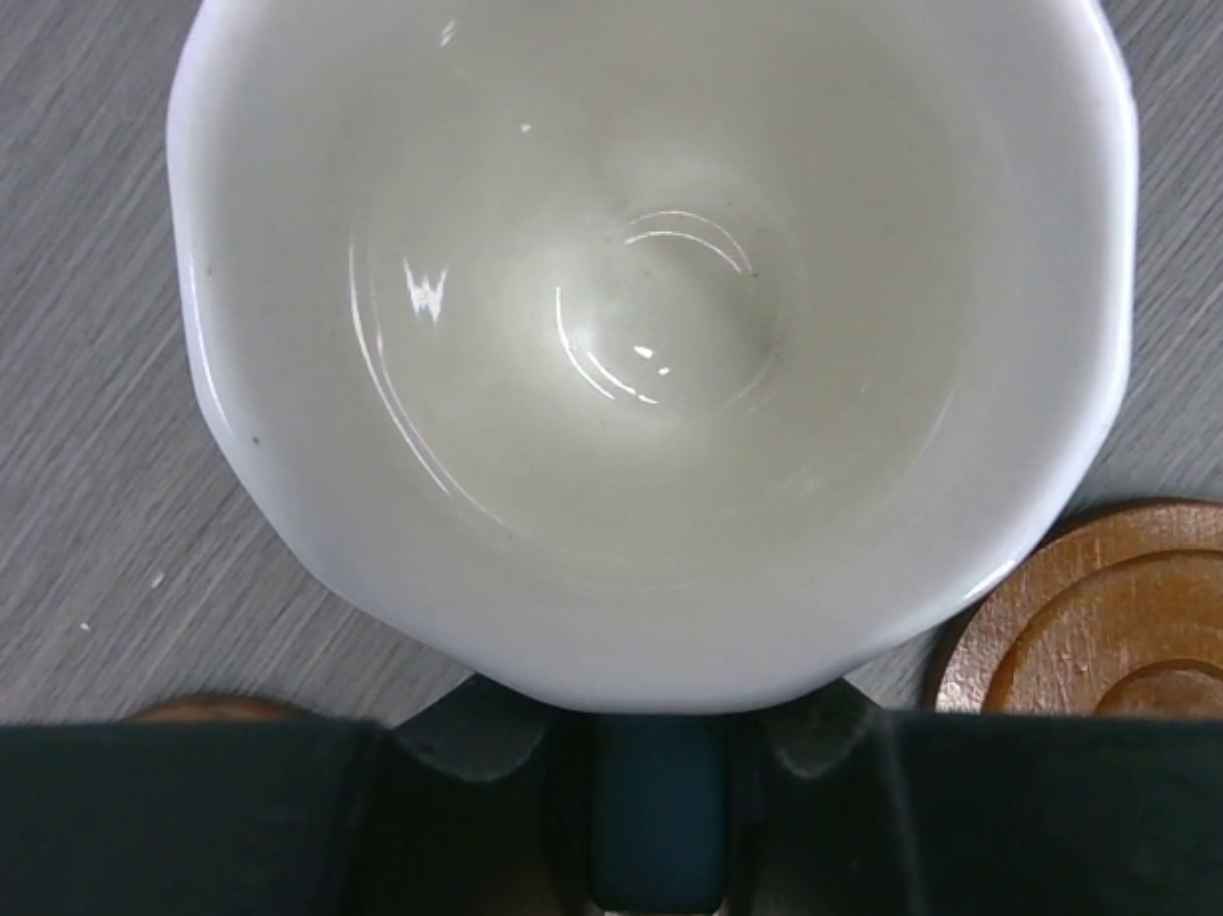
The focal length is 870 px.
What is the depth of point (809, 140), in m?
0.095
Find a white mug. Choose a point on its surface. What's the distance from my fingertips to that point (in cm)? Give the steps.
Where the fingertips would meet: pixel (659, 588), depth ≈ 14.9 cm
White mug: pixel (659, 270), depth ≈ 11.1 cm
Forward = object depth - fingertip depth = 11.1 - 14.9 = -3.8 cm
Right of the fingertips ≈ 0.1 cm
Down from the fingertips ≈ -4.5 cm
Distance = √(forward² + right² + down²) = √((-3.8)² + 0.1² + (-4.5)²) = 5.9 cm
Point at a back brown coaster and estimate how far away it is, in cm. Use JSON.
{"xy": [1188, 609], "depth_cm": 18.6}
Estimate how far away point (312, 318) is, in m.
0.084
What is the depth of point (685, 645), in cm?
8.1
